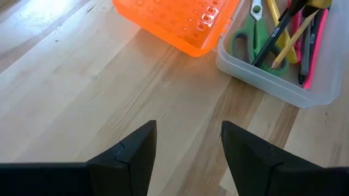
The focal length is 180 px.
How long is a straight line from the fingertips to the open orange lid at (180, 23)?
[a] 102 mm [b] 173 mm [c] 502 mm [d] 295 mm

b

